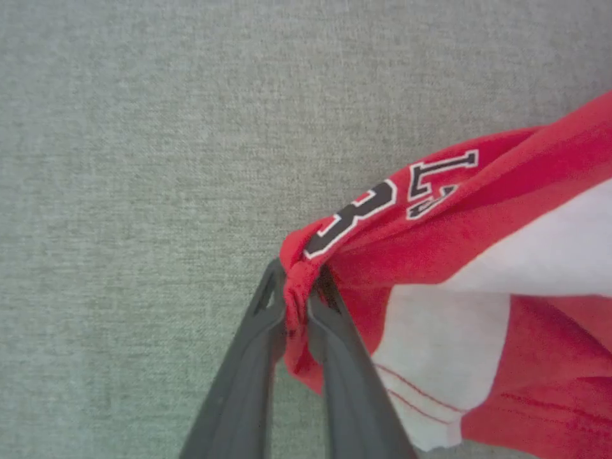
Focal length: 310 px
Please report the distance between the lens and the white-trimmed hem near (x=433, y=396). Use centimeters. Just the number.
9.7
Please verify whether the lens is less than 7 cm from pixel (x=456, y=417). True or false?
False.
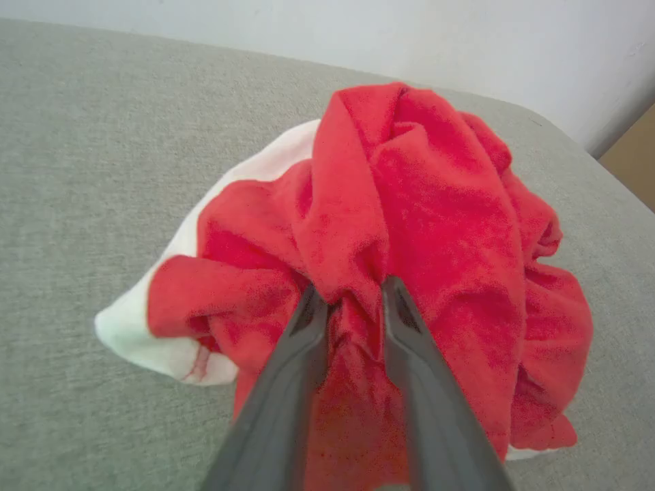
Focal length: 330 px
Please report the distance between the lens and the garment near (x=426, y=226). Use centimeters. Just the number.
10.4
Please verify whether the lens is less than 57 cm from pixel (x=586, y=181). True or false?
True.
